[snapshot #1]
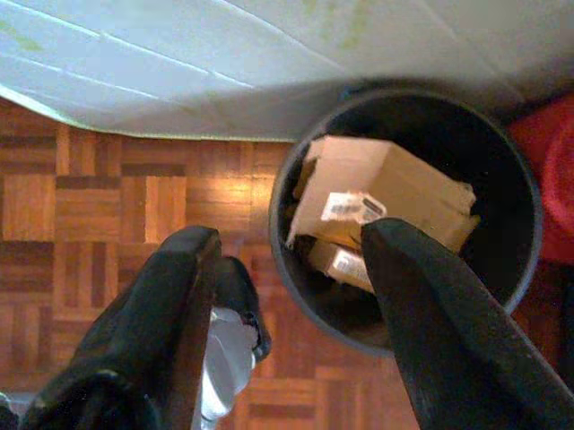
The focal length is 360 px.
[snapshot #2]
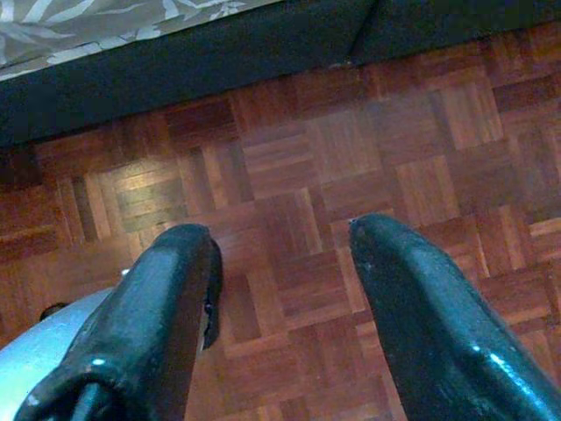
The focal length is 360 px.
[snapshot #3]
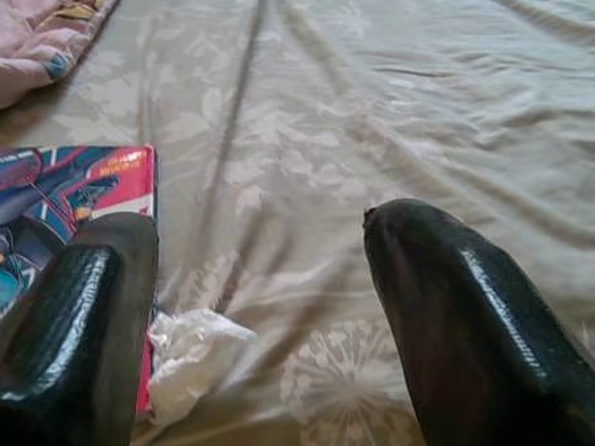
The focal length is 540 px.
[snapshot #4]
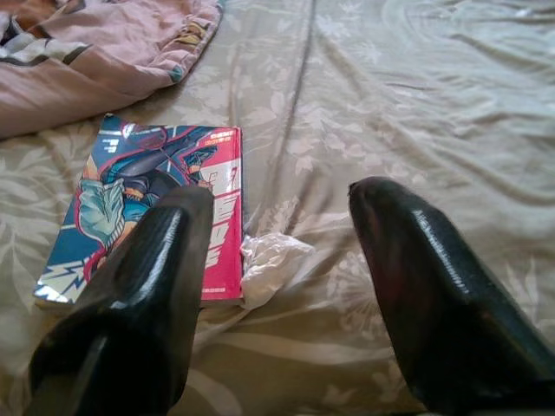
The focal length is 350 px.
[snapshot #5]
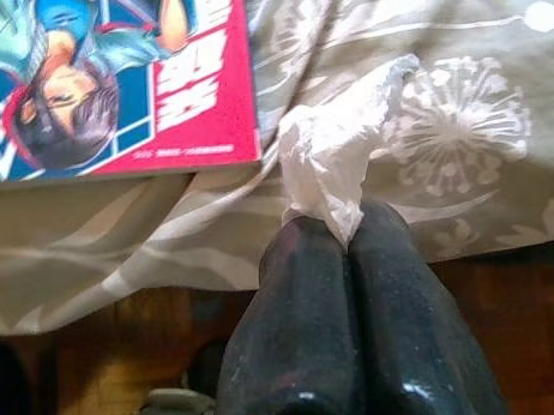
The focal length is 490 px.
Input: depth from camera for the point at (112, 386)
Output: 694mm
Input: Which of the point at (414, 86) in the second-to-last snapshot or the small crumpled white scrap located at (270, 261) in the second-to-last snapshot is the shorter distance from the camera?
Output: the small crumpled white scrap located at (270, 261) in the second-to-last snapshot
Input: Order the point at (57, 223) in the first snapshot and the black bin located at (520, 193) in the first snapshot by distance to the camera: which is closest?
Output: the black bin located at (520, 193) in the first snapshot
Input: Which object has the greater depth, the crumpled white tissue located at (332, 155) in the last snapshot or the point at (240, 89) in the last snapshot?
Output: the point at (240, 89) in the last snapshot
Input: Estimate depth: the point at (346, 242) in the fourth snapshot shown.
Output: 306mm
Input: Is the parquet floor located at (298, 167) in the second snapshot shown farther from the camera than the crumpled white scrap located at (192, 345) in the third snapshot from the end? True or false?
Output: true
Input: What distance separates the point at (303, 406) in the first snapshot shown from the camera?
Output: 669mm
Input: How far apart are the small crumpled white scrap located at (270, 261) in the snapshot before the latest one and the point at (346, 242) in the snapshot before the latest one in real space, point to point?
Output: 79mm
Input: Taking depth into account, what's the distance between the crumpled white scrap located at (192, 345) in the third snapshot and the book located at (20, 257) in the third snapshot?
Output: 127mm
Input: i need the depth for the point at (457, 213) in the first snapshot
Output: 442mm
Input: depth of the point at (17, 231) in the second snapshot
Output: 671mm
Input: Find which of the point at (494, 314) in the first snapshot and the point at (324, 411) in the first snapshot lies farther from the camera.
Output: the point at (324, 411) in the first snapshot
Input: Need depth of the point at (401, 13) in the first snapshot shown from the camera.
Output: 275mm
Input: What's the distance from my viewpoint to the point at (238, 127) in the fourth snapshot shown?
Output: 390mm
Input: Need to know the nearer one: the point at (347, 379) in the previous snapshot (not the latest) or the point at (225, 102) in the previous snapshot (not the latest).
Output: the point at (347, 379) in the previous snapshot (not the latest)
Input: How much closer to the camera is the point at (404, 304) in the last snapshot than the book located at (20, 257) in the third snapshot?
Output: 247mm
